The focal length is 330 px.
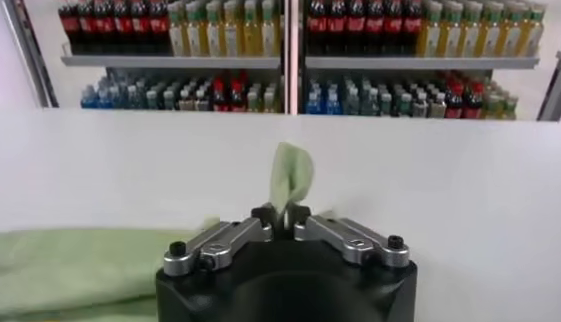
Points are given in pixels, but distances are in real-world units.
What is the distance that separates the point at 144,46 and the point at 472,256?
1.374 m

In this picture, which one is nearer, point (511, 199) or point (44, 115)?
point (511, 199)

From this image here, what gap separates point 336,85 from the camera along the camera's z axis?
1.431m

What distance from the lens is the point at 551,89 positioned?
1114mm

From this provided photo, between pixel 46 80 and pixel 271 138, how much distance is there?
1248 millimetres

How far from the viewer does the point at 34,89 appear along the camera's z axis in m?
2.014

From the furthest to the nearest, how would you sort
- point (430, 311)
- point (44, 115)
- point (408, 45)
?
point (408, 45), point (44, 115), point (430, 311)

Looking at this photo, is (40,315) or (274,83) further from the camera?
(274,83)

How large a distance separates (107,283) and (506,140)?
505 millimetres

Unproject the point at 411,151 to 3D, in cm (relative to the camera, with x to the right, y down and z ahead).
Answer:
(17.1, -1.2, 42.2)

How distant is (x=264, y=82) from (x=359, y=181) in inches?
48.52

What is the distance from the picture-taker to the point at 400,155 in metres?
0.414

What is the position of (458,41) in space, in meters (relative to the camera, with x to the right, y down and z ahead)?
(0.663, -0.445, 1.195)

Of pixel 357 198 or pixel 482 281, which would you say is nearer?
pixel 482 281

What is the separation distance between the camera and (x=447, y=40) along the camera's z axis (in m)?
1.195

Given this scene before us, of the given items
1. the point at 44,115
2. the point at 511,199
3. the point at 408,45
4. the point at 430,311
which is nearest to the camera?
the point at 430,311

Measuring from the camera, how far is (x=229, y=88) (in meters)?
1.409

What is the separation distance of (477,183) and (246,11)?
1118 millimetres

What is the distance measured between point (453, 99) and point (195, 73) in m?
1.145

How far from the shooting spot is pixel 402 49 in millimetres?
1251

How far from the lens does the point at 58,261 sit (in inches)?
10.38

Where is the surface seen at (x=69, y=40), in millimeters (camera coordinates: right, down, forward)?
(-845, -483, 1317)

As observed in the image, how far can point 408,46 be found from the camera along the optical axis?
49.09 inches
